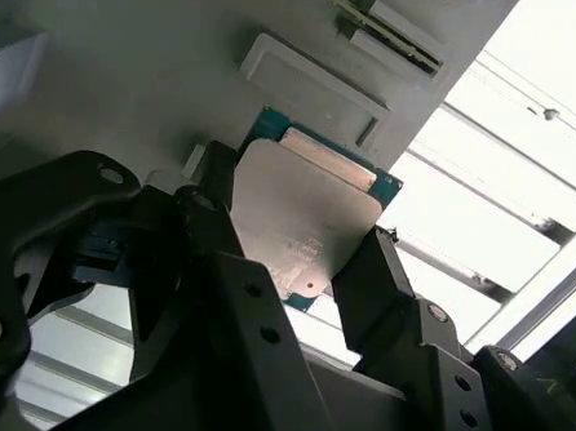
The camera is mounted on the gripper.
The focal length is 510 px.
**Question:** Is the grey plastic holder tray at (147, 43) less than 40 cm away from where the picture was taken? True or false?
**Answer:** True

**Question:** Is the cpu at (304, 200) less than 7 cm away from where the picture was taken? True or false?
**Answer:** False

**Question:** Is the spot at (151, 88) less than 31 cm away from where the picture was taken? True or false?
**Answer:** True

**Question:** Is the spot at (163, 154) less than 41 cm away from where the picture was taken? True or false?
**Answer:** True

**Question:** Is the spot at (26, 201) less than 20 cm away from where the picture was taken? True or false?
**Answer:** True

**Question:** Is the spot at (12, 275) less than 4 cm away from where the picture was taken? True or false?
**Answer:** False

